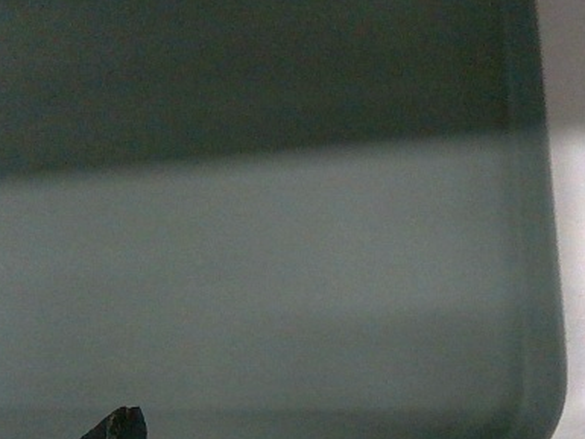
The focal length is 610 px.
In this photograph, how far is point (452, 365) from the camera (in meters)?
0.180

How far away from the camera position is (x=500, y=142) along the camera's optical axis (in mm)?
212

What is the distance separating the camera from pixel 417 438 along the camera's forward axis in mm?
172

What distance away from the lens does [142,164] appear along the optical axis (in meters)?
0.257

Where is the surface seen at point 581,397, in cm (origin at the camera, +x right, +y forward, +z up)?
(8.3, 16.5, -5.1)

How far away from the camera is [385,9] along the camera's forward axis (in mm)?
259

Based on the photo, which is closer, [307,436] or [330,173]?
[307,436]

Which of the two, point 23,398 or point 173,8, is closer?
point 23,398

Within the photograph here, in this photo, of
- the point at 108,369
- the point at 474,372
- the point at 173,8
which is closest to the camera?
the point at 474,372

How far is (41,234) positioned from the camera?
0.838ft

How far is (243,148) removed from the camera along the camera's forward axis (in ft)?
0.805

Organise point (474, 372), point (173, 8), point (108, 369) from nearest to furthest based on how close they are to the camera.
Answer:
point (474, 372) → point (108, 369) → point (173, 8)

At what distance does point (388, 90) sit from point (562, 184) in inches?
2.98

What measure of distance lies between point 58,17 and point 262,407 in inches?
9.20

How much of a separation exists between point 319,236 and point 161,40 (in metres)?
0.135

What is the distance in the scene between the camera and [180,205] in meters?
0.240

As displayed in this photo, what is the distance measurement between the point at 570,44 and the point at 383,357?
13.6 cm

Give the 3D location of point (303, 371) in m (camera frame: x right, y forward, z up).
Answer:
(0.004, 0.193, -0.049)

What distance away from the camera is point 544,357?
0.171m

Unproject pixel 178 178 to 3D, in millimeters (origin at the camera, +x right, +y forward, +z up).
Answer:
(-44, 248, 16)

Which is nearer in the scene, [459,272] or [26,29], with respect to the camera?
[459,272]

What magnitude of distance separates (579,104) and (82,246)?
0.192m

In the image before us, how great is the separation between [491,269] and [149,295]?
121 mm
